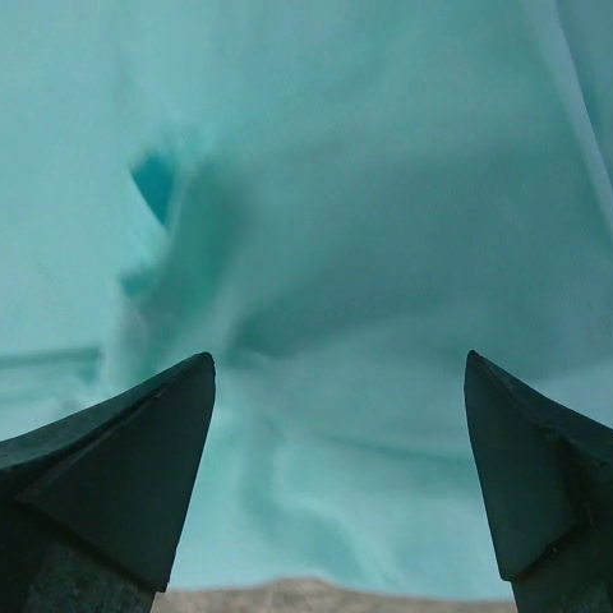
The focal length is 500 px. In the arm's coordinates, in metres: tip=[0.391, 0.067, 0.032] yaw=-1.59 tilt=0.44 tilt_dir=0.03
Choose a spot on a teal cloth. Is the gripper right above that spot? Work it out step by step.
Teal cloth: pixel (332, 194)
Spot straight below the gripper: (341, 337)
Offset right in the picture ≈ -0.002 m
Offset up in the picture ≈ 0.047 m
Picture right, in the arm's axes = (cos(yaw), sin(yaw)) = (cos(-1.59), sin(-1.59)) = (-0.019, -1.000)
Picture up, in the arm's axes = (-sin(yaw), cos(yaw)) = (1.000, -0.019)
Move = offset right × picture right + offset up × picture up = -0.002 × (-0.019, -1.000) + 0.047 × (1.000, -0.019) = (0.047, 0.001) m
Goal = tip + move = (0.391, 0.067) + (0.047, 0.001) = (0.438, 0.068) m
Length of the move = √(0.047² + 0.001²) = 0.047 m
Lined up (within 0.02 m)? 0.047 ≥ 0.02, so no
